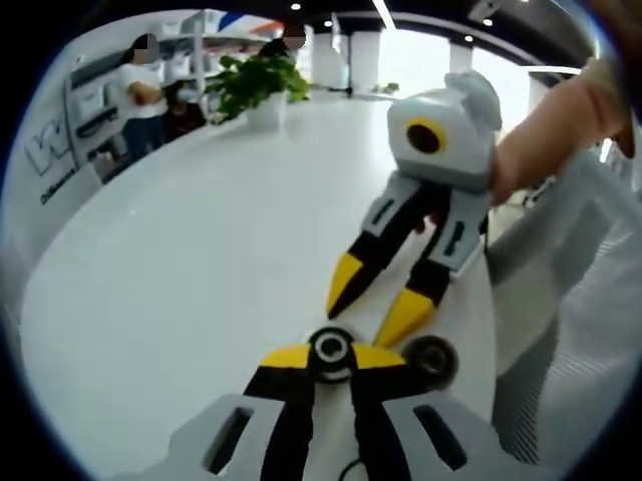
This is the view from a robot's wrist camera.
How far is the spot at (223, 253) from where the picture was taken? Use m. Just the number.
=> 0.213
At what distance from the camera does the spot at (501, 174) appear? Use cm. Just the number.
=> 13.4
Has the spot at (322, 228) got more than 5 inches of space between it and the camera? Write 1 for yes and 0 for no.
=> 1
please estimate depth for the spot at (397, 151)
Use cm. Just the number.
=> 13.5
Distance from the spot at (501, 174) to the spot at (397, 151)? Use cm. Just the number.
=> 10.3
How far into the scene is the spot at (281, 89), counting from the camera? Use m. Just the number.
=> 0.538
